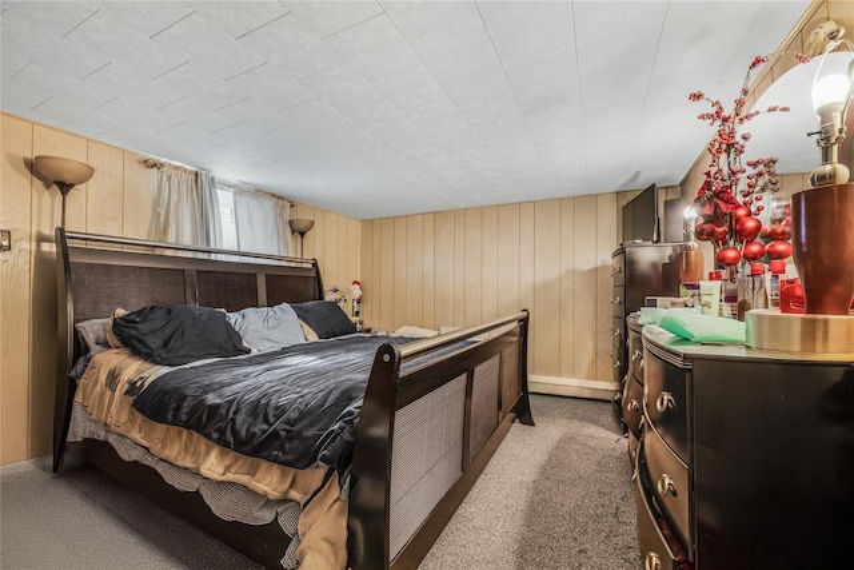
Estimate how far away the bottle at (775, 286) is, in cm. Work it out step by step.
Opposite edges: (777, 260), (773, 306)
Actual span ≈ 13.5 cm
Span in the image = √((777 − 773)² + (306 − 260)²) = 46 px
Focal length ≈ 360 px
Depth = focal length × actual span / span in the image = 360 × 13.5 / 46 = 105.7 cm
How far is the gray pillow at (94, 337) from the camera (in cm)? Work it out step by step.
Opposite edges: (92, 319), (92, 353)
Actual span ≈ 21.5 cm
Span in the image = 353 − 319 = 34 px
Depth = focal length × actual span / span in the image = 360 × 21.5 / 34 = 227.6 cm
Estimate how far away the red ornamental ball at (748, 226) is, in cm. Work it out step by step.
Opposite edges: (735, 226), (762, 226)
Actual span ≈ 9.0 cm
Span in the image = 762 − 735 = 27 px
Depth = focal length × actual span / span in the image = 360 × 9.0 / 27 = 120.0 cm
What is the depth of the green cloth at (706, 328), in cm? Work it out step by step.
Opposite edges: (657, 321), (745, 339)
Actual span ≈ 23.6 cm
Span in the image = √((745 − 657)² + (339 − 321)²) = 90 px
Depth = focal length × actual span / span in the image = 360 × 23.6 / 90 = 94.4 cm
